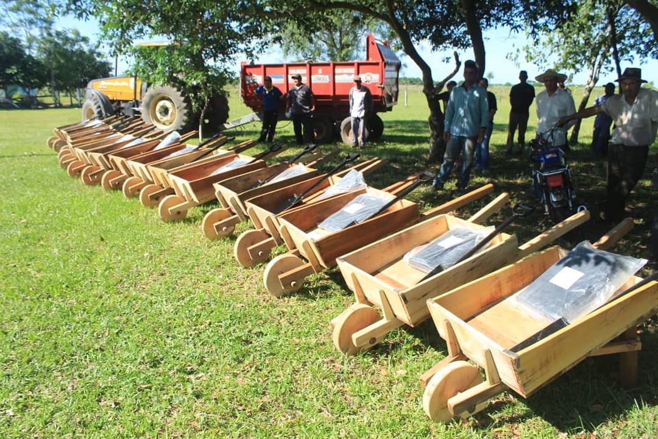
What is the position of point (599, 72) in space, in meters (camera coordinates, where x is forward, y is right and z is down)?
(10.43, 6.29, -3.43)

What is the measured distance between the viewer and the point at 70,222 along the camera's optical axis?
5.93 m

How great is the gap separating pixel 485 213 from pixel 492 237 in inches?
23.6

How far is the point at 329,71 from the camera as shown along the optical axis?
37.9 ft

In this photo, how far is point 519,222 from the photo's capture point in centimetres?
541

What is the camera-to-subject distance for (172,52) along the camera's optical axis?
6.22 m

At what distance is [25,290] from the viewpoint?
410cm

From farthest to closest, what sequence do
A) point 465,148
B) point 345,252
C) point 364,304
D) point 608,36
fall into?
point 608,36 → point 465,148 → point 345,252 → point 364,304

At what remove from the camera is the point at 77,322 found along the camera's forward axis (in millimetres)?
3594

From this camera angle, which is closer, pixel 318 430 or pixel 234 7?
pixel 318 430

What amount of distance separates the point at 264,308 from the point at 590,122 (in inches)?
750

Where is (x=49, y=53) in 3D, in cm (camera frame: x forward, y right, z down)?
(4353, -2715, -1614)

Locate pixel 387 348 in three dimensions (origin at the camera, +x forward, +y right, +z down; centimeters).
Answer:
(317, 41, 91)

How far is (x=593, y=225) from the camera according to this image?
5195mm

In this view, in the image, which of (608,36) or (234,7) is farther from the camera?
(608,36)

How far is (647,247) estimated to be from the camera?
15.1 ft

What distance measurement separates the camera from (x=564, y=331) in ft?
7.25

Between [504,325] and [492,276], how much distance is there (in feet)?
1.08

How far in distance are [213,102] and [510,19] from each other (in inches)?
353

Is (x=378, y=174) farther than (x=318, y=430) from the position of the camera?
Yes

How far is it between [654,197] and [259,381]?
608cm

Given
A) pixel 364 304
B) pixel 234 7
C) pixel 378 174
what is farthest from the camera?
pixel 378 174

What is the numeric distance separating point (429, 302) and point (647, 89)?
3775 mm
